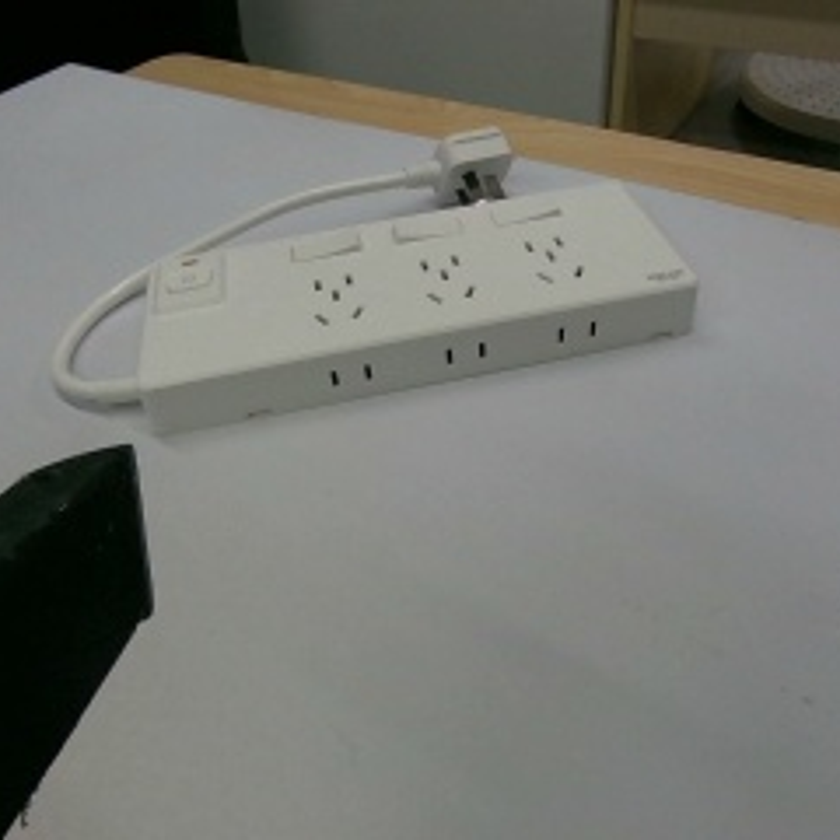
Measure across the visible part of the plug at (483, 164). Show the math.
Actual size ≈ 3.5 cm
Edges: (439, 173), (508, 160)
Apparent size = √((508 - 439)² + (173 - 160)²) = 70 px
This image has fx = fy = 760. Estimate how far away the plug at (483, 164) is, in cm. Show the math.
Distance = focal length × actual size / apparent size = 760 × 3.5 / 70 = 38.0 cm
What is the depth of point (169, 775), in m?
0.19
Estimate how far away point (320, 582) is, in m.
0.23
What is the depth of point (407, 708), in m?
0.20
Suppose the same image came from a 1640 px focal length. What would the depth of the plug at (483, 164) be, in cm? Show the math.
Distance = focal length × actual size / apparent size = 1640 × 3.5 / 70 = 82.0 cm
